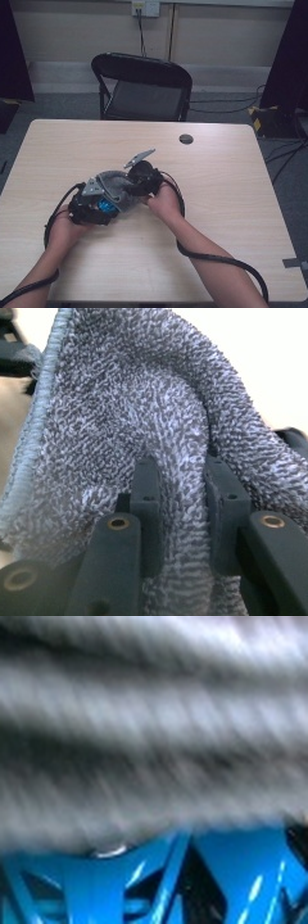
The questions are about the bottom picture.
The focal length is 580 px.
From the lens, point [12, 730] is about 5.3 cm away.
Point [105, 879] appears at a camera distance of 7.9 cm.
Of point [204, 855] and point [84, 719], the shallower in depth is point [84, 719].
A straight line from the grey towel at pixel [25, 679] to point [84, 719] would be 0.6 cm long.
For the grey towel at pixel [25, 679] versus point [20, 871], closer to the camera is the grey towel at pixel [25, 679].
The distance from point [12, 730] to point [20, 871] is 3.0 cm.
Point [105, 879] and point [204, 855] sit about 1.4 cm from each other.
The estimated depth of point [221, 908] from the camera is 8.1 cm.
